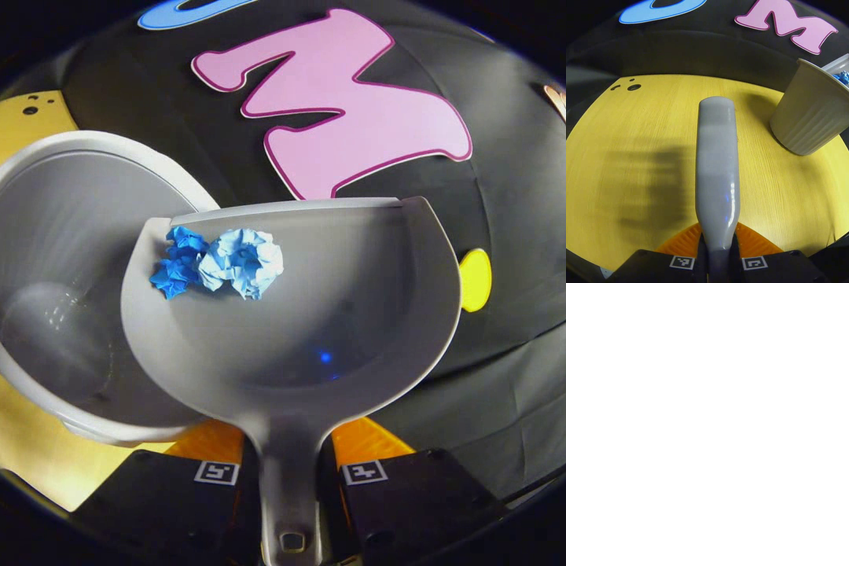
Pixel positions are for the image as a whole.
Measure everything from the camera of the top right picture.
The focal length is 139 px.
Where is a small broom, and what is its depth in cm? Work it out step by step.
Location: (717, 165)
Opposite edges: (695, 205), (739, 205)
Span in the image = 739 − 695 = 44 px
True span ≈ 3.4 cm
Distance = focal length × true span ÷ span in the image = 139 × 3.4 ÷ 44 = 10.7 cm
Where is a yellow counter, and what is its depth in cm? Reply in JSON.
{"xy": [624, 174], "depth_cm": 21.9}
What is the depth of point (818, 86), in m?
0.17
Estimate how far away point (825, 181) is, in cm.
32.2
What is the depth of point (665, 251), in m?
0.07
